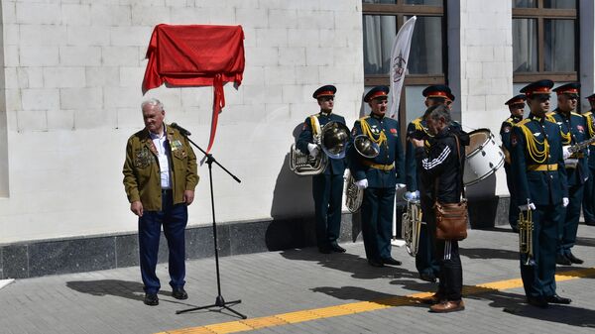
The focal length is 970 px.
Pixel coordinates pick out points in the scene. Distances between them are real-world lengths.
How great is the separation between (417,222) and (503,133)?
3.91m

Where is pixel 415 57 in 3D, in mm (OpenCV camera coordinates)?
(1730, -1606, 14312)

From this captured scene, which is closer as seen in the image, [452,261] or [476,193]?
[452,261]

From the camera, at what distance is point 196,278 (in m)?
10.8

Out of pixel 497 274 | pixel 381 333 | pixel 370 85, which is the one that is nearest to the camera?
pixel 381 333

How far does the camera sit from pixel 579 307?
8938mm

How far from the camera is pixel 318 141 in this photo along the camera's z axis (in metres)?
12.1

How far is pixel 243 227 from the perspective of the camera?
1221 cm

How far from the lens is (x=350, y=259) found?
39.0 ft

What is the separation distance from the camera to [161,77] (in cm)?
1162

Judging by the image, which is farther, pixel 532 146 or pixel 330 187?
pixel 330 187

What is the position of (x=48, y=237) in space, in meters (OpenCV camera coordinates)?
(-2.82, 0.80, 10.98)

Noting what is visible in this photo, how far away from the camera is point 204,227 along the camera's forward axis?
11.9 meters

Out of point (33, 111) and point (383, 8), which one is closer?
point (33, 111)

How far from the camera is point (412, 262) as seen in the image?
11.6 metres

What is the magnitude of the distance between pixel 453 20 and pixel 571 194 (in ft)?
12.0

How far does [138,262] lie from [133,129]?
1570 millimetres

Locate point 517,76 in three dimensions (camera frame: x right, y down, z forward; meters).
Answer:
(3.41, -1.40, 15.08)

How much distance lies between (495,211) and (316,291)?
5.36 meters

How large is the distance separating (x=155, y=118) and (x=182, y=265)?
152 centimetres

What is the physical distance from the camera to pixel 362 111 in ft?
43.5

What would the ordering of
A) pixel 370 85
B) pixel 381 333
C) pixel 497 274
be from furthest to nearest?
pixel 370 85 → pixel 497 274 → pixel 381 333

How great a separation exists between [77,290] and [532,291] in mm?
4626
